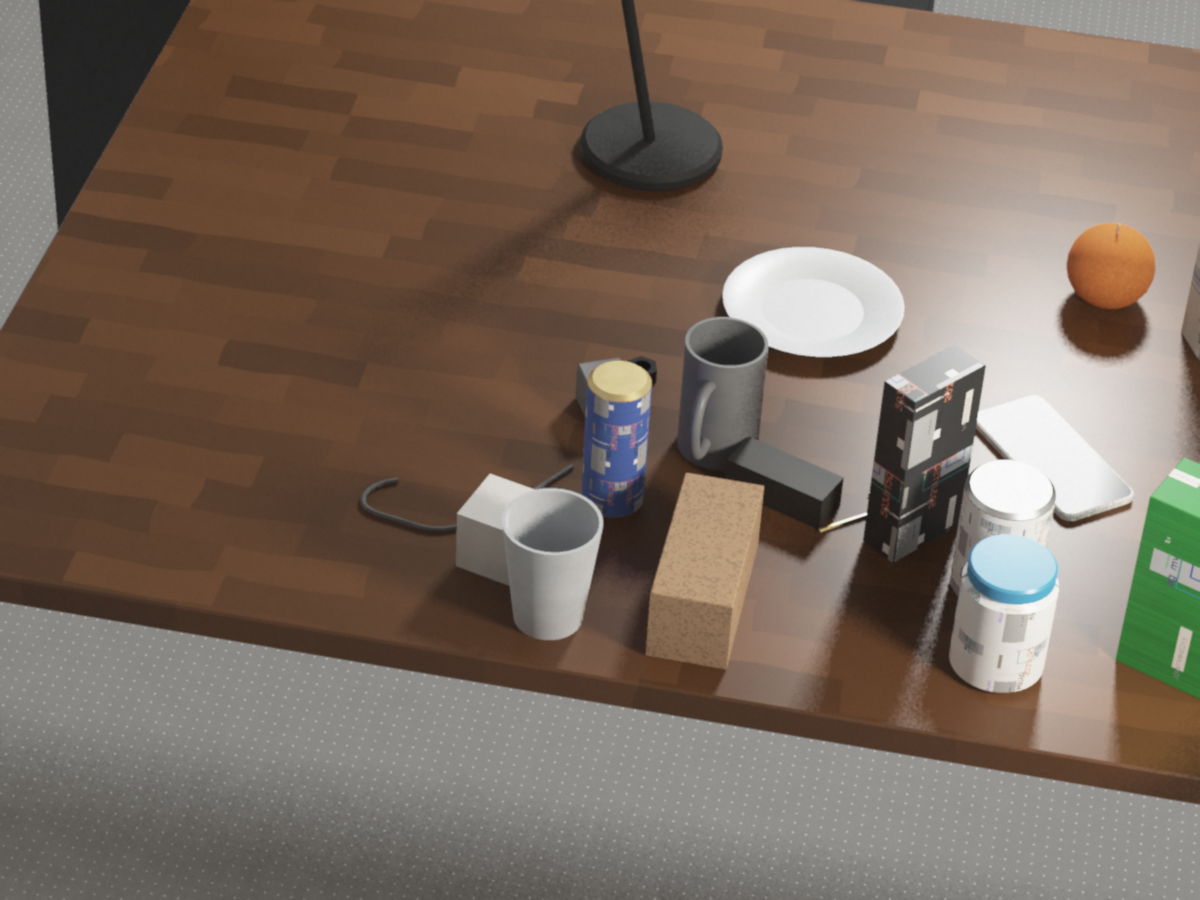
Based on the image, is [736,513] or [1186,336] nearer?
[736,513]

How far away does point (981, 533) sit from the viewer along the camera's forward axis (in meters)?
2.451

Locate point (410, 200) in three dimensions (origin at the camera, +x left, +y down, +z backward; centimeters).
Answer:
(18.2, -24.0, -291.7)

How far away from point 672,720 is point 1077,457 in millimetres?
1121

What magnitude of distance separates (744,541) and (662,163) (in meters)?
0.615

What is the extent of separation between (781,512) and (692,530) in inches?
5.89

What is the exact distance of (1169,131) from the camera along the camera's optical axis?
307.1 centimetres

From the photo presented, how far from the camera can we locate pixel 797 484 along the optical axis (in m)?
2.567

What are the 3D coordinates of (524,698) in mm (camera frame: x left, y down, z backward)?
(92, 302, -3690)

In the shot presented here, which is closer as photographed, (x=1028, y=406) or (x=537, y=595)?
(x=537, y=595)

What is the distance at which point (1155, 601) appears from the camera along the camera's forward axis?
2.406 meters

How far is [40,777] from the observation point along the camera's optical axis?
3.552m

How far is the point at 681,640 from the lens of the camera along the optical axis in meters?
2.425

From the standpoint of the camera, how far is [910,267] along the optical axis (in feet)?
9.417

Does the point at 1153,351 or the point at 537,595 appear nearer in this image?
the point at 537,595

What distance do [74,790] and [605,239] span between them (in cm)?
108.1

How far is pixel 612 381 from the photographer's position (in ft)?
8.202
